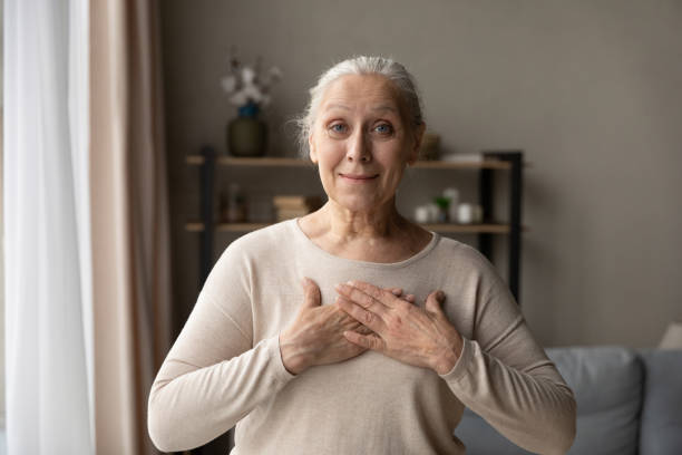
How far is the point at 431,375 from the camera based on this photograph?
3.83 ft

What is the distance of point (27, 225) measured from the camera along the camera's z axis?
1.91 m

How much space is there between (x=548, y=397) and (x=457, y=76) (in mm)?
2797

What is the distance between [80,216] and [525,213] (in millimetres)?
2423

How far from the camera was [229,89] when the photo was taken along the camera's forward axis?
3318 mm

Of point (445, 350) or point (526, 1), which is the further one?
point (526, 1)

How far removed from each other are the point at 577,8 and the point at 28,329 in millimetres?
3230

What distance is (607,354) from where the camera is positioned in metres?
2.83

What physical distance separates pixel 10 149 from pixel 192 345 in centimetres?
105

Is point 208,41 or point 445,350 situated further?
point 208,41

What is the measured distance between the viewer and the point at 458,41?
3688 millimetres

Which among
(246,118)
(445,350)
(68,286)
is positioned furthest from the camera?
(246,118)

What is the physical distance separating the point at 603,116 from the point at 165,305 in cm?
260

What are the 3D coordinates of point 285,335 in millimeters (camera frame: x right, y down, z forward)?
(-93, 181, 1131)

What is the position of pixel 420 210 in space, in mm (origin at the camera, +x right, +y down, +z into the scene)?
(416, -90, 3508)

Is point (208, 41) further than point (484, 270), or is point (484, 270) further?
point (208, 41)

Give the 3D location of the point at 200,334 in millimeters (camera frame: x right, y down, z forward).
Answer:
(-242, 183, 1153)

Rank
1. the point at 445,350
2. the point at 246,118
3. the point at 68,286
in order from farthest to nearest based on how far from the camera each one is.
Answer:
the point at 246,118, the point at 68,286, the point at 445,350

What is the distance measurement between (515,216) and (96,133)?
6.66 feet

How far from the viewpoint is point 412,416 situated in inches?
45.2

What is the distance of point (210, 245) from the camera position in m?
3.28

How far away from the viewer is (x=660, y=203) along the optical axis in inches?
153

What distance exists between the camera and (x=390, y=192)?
4.00 feet
